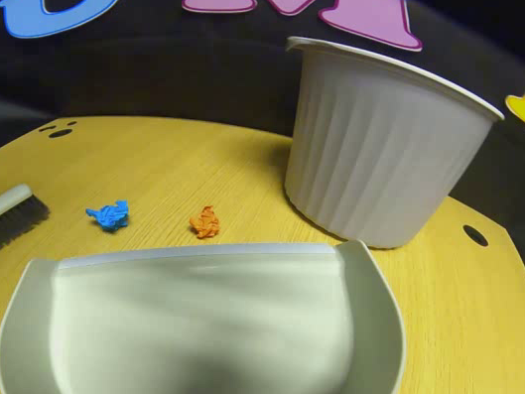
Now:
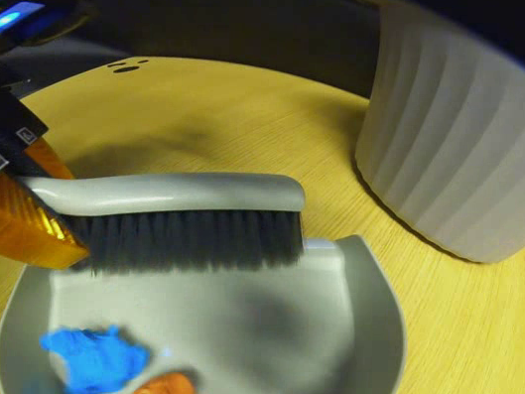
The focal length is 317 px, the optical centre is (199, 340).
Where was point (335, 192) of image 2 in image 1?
[280, 224]
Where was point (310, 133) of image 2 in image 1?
[246, 177]
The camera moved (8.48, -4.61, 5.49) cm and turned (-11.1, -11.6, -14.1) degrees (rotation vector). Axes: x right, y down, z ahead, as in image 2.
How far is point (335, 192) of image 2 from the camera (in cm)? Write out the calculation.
Match in image 1: (280, 224)
Lens distortion: too large to triangulate
Depth ≈ 19.8 cm
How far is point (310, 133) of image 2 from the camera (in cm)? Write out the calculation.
Match in image 1: (246, 177)
Lens distortion: too large to triangulate
Depth ≈ 22.8 cm
